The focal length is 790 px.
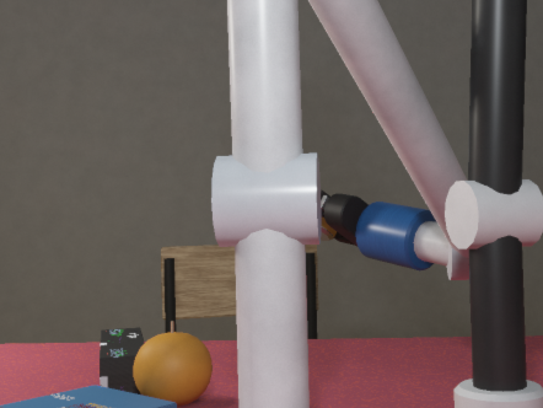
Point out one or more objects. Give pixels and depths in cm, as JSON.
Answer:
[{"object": "box", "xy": [119, 358], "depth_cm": 75.9}]

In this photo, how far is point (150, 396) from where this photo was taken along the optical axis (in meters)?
0.69

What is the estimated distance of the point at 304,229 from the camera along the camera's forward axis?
0.47 meters

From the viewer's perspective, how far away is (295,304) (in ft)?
1.56

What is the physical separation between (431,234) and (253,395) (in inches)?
16.17

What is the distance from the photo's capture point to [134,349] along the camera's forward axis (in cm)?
79.3

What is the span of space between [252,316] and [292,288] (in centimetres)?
2.9

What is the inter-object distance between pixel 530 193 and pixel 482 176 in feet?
0.13

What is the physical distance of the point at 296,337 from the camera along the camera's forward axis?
0.47 m

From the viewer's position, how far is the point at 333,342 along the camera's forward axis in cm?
101.6

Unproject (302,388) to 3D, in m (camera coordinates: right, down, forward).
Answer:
(0.019, 0.112, 0.478)

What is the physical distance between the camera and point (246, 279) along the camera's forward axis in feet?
1.56

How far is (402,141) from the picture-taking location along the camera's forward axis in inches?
25.70

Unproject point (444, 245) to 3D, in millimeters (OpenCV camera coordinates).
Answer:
(181, 43, 815)
